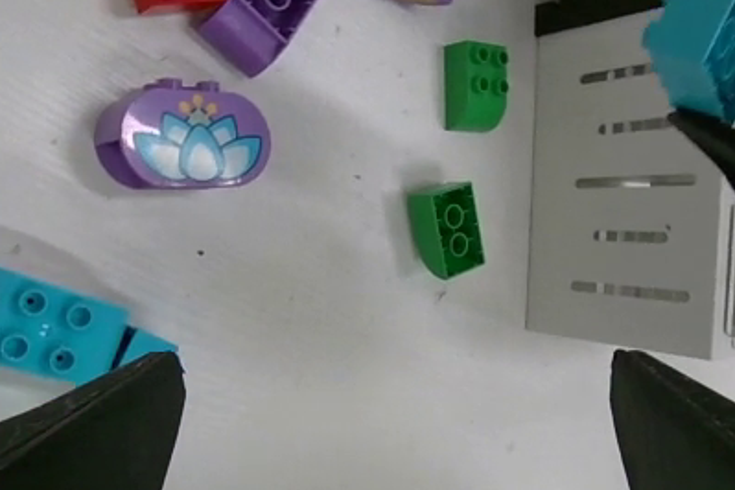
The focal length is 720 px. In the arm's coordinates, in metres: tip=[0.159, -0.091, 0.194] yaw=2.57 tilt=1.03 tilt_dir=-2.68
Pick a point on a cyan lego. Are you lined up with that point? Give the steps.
Cyan lego: at (702, 43)
Spot straight below the gripper: (130, 312)
Offset right in the picture ~ 0.120 m
Offset up in the picture ~ 0.085 m
Picture right, in the arm's axes = (cos(yaw), sin(yaw)) = (cos(2.57), sin(2.57)) = (-0.841, 0.541)
Picture up, in the arm's axes = (-sin(yaw), cos(yaw)) = (-0.541, -0.841)
Move = offset right * picture right + offset up * picture up = 0.120 * (-0.841, 0.541) + 0.085 * (-0.541, -0.841) = (-0.147, -0.007) m
New position = tip + move = (0.159, -0.091) + (-0.147, -0.007) = (0.012, -0.098) m
Length of the move = sqrt((-0.147)**2 + (-0.007)**2) = 0.147 m
Lined up (within 0.02 m)? 0.147 >= 0.02, so no
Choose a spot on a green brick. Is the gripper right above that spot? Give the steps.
Green brick: at (444, 221)
Spot straight below the gripper: (130, 312)
Offset right in the picture ~ 0.170 m
Offset up in the picture ~ 0.035 m
Picture right, in the arm's axes = (cos(yaw), sin(yaw)) = (cos(2.57), sin(2.57)) = (-0.841, 0.541)
Picture up, in the arm's axes = (-sin(yaw), cos(yaw)) = (-0.541, -0.841)
Move = offset right * picture right + offset up * picture up = 0.170 * (-0.841, 0.541) + 0.035 * (-0.541, -0.841) = (-0.162, 0.063) m
New position = tip + move = (0.159, -0.091) + (-0.162, 0.063) = (-0.003, -0.028) m
Length of the move = sqrt((-0.162)**2 + 0.063**2) = 0.174 m
Lined up (within 0.02 m)? 0.174 >= 0.02, so no
